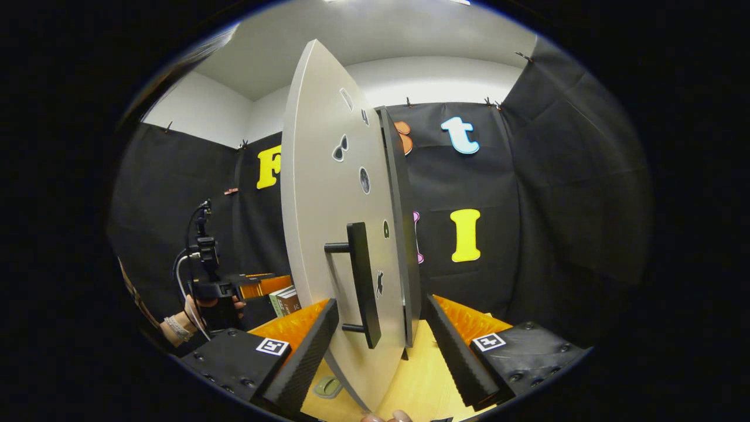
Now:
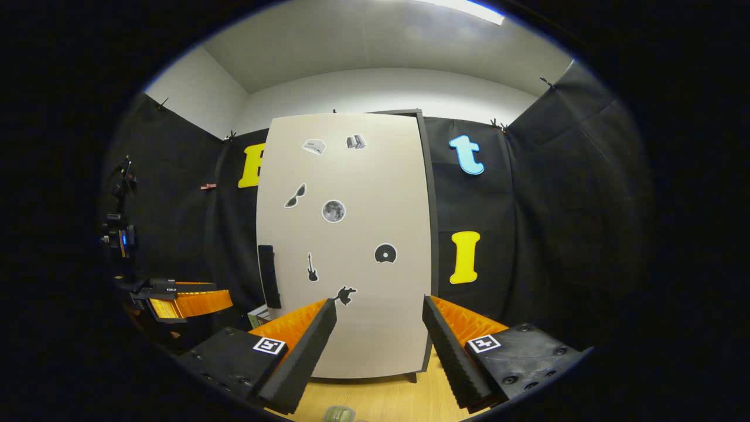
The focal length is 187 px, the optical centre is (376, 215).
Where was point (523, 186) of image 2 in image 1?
[522, 161]
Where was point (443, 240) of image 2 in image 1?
[439, 218]
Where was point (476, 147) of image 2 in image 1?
[469, 127]
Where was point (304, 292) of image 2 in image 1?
[304, 263]
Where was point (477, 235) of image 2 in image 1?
[477, 213]
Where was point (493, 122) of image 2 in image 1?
[487, 100]
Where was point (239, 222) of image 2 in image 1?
[262, 218]
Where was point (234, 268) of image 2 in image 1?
[261, 258]
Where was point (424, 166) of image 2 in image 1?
[387, 157]
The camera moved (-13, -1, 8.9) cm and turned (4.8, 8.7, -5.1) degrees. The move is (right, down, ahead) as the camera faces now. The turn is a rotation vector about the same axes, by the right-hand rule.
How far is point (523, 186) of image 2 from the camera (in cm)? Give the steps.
Same point in image 1: (522, 161)
Lens distortion: too large to triangulate
Depth by eye ≈ 80.0 cm
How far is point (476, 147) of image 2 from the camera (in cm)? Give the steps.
Same point in image 1: (469, 127)
Lens distortion: too large to triangulate
Depth by eye ≈ 91.9 cm
